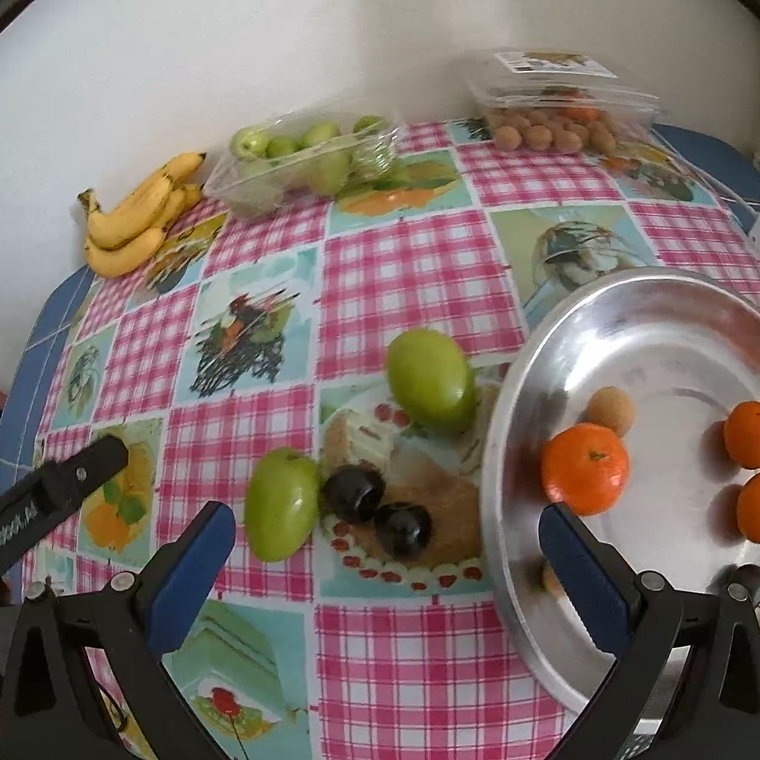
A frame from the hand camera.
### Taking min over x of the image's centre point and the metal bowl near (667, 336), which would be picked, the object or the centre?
the centre

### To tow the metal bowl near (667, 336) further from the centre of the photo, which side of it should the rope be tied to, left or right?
right

